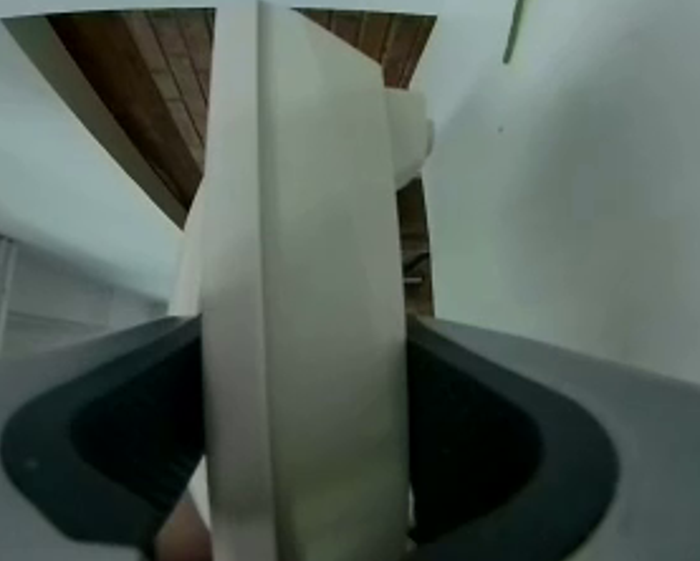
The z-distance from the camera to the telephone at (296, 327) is 3.4 in.
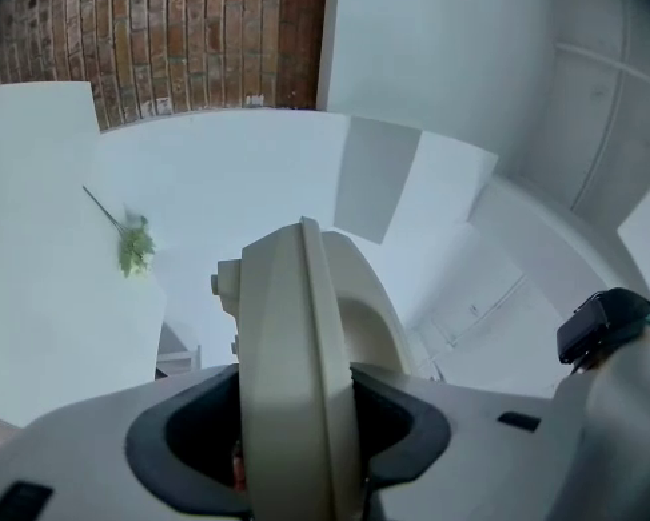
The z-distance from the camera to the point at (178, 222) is 13.6 in.
